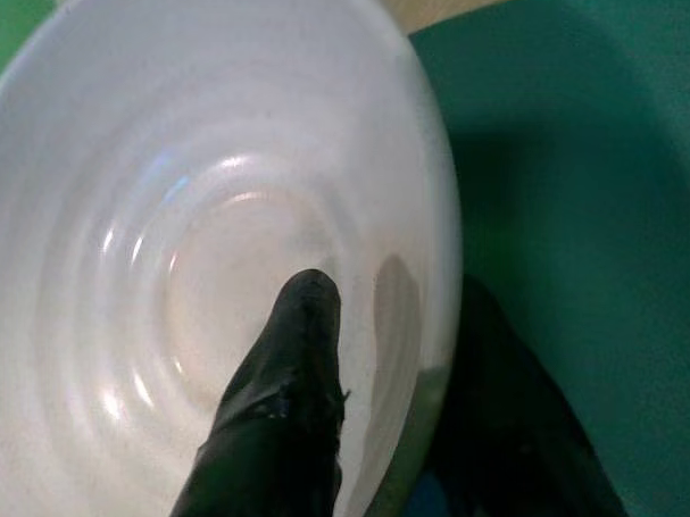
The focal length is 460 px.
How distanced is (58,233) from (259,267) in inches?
2.85

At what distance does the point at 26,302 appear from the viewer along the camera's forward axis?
0.496ft

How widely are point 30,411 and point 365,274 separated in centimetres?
11.8

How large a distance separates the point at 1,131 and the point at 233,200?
72 mm

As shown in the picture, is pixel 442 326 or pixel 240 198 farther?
pixel 240 198

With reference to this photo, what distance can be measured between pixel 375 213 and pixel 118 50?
0.094 meters

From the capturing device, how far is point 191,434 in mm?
140

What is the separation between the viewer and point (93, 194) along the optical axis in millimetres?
150

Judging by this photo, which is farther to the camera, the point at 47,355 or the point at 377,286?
the point at 47,355

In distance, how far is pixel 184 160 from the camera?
14.6 centimetres

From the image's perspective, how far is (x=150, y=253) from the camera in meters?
0.151

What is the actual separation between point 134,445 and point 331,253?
8.8 centimetres

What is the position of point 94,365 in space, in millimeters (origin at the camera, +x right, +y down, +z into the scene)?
(-83, 35, 152)

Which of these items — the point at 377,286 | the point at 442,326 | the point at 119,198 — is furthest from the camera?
the point at 119,198

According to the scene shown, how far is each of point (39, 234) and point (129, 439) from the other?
73 mm

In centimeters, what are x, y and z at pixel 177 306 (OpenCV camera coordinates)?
(-5.4, 1.5, 14.8)

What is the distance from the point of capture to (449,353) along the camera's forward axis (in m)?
0.065

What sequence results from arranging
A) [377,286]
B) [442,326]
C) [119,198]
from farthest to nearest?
1. [119,198]
2. [377,286]
3. [442,326]

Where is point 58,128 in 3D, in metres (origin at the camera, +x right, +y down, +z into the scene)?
(-0.089, -0.040, 0.142)

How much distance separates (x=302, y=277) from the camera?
0.097m

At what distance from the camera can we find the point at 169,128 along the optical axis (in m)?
0.144

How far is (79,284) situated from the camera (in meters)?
0.154
